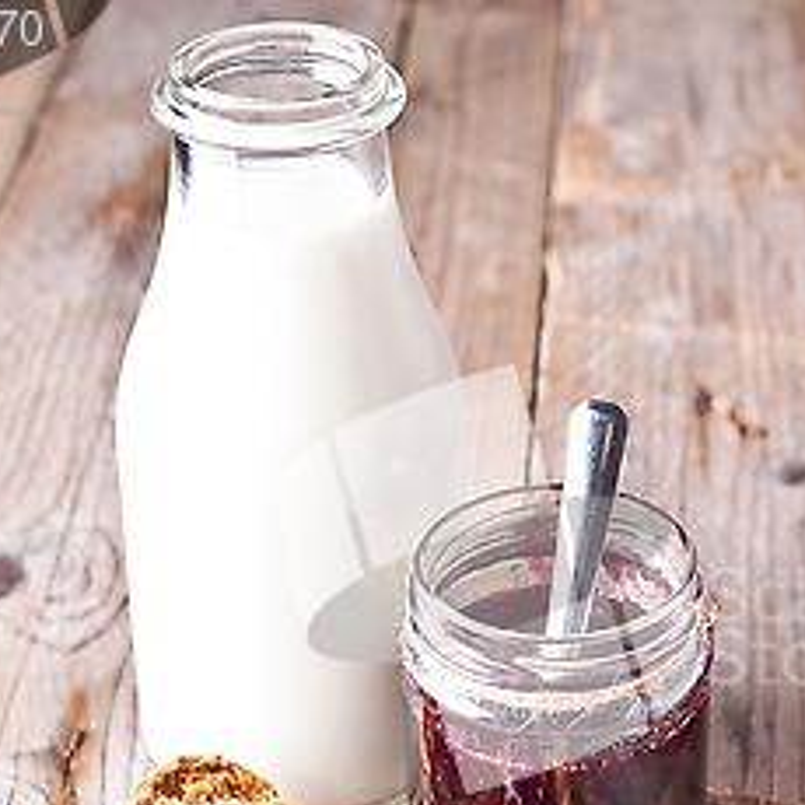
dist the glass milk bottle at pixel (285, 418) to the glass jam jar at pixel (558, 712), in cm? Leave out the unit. 9.7
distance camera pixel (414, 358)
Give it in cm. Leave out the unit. 87.1
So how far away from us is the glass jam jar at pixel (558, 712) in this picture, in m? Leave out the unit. 0.841
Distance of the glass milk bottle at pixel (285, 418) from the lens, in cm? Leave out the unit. 85.5
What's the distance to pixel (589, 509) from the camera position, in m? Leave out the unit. 0.855
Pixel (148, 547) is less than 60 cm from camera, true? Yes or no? no
